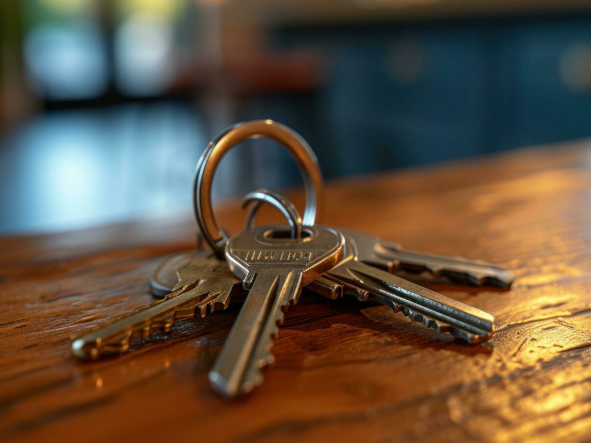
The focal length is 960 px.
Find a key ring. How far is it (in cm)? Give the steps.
Pixel: (230, 142)
Edge pixels: (192, 200), (310, 148)
Size in pixels = sqrt((310 - 192)**2 + (200 - 148)**2) = 129 px
Real size ~ 2.9 cm
Distance from the camera = focal length * real size / size in pixels = 960 * 2.9 / 129 = 21.6 cm
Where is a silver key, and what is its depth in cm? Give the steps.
Pixel: (405, 298)
Edge pixels: (328, 271), (491, 332)
Size in pixels = sqrt((491 - 328)**2 + (332 - 271)**2) = 174 px
Real size ~ 3.5 cm
Distance from the camera = focal length * real size / size in pixels = 960 * 3.5 / 174 = 19.3 cm
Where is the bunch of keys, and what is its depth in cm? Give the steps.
Pixel: (285, 275)
Edge pixels: (72, 344), (509, 272)
Size in pixels = sqrt((509 - 72)**2 + (344 - 272)**2) = 443 px
Real size ~ 9.3 cm
Distance from the camera = focal length * real size / size in pixels = 960 * 9.3 / 443 = 20.2 cm
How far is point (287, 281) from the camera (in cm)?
19.4
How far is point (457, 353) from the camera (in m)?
0.19
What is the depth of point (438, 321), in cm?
19.0
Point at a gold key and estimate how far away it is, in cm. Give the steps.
Pixel: (163, 313)
Edge pixels: (77, 356), (229, 271)
Size in pixels = sqrt((229 - 77)**2 + (356 - 271)**2) = 174 px
Real size ~ 3.5 cm
Distance from the camera = focal length * real size / size in pixels = 960 * 3.5 / 174 = 19.3 cm
